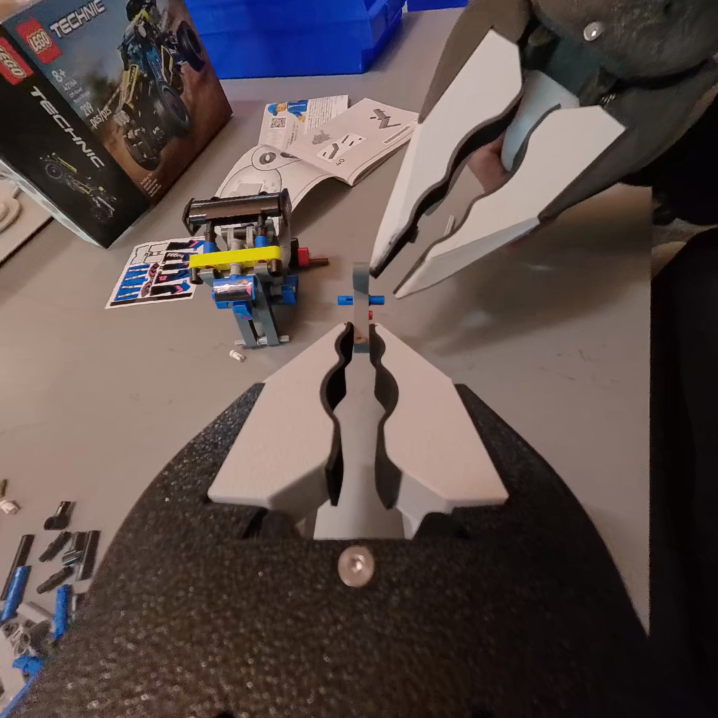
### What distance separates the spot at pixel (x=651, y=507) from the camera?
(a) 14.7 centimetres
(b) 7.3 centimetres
(a) 14.7 centimetres

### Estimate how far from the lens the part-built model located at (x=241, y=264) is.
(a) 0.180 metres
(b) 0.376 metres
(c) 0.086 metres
(a) 0.180 metres

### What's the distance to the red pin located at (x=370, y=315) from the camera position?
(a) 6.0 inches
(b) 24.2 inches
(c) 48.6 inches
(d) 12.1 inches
(a) 6.0 inches

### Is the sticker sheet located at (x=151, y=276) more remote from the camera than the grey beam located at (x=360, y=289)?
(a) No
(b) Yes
(b) Yes

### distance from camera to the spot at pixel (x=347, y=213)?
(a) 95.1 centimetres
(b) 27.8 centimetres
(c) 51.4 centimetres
(b) 27.8 centimetres

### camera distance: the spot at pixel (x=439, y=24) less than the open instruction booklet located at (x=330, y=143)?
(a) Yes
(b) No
(b) No

